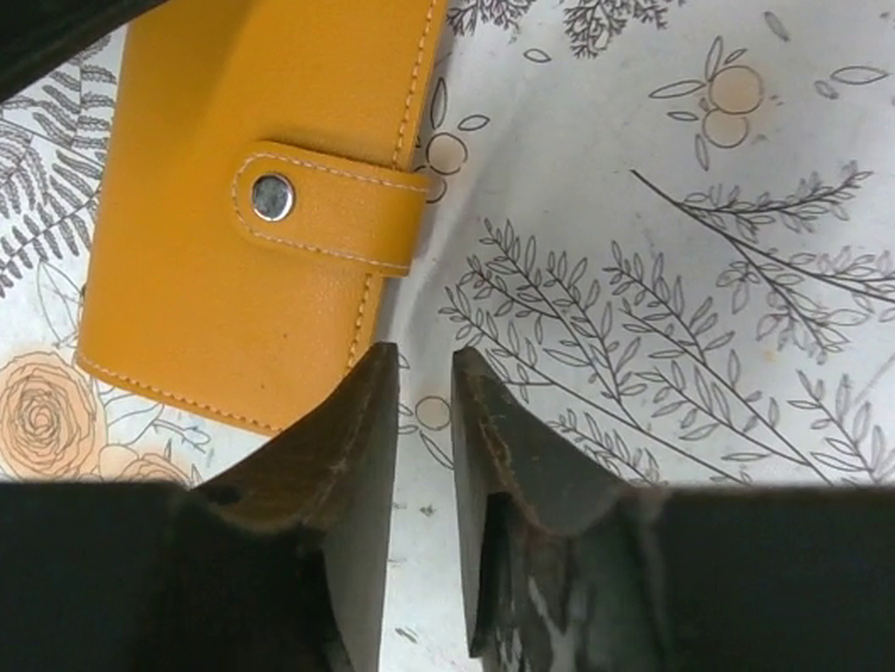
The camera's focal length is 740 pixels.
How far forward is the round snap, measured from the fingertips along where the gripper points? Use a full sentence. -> Along where the gripper points, the separation between its tips and the round snap is 2.7 cm.
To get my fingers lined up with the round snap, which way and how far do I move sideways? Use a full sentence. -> The TCP must translate sideways to align with the round snap, by 3.1 cm left.
